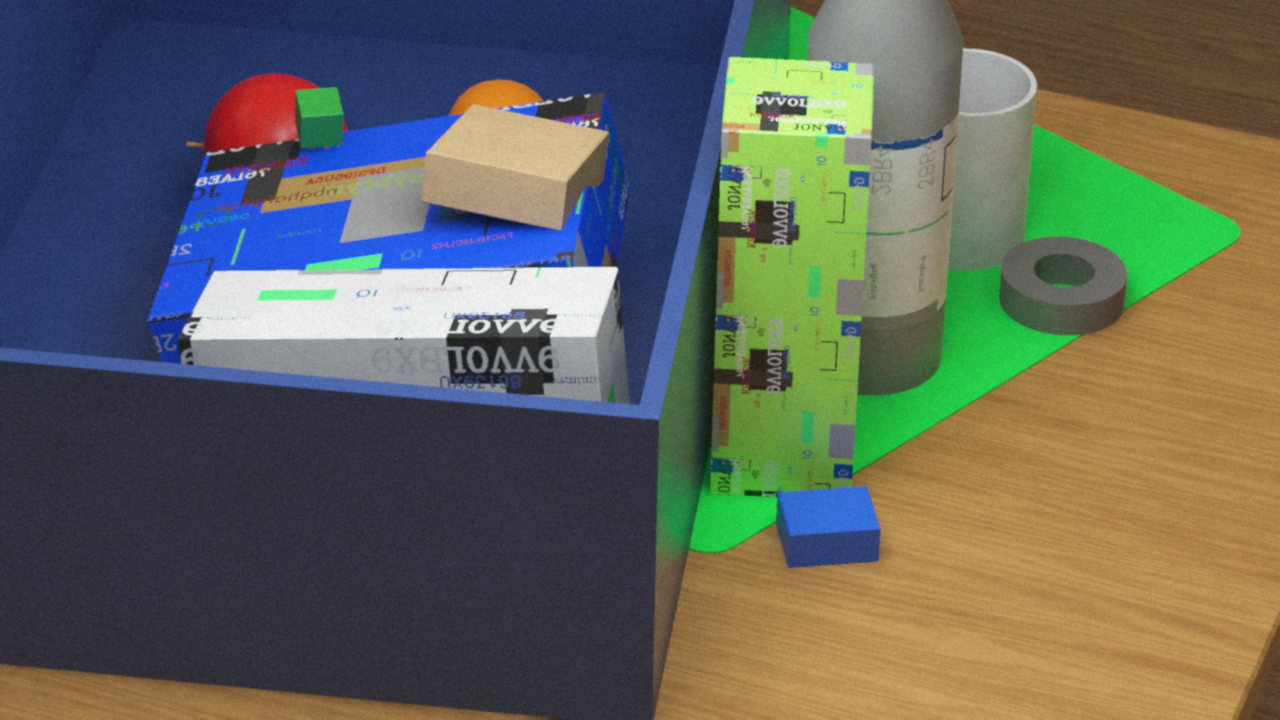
**From where this photo was taken, how far away is the block at pixel (828, 527)?**
About 1.94 m.

**From where this photo was taken, how far away is the box at pixel (514, 166)?**
About 1.95 m.

**From where this photo was taken, how far away is the spot at pixel (693, 146)?**
About 2.26 m.

**From where this photo was taken, how far away is the spot at pixel (438, 175)?**
About 1.96 m.

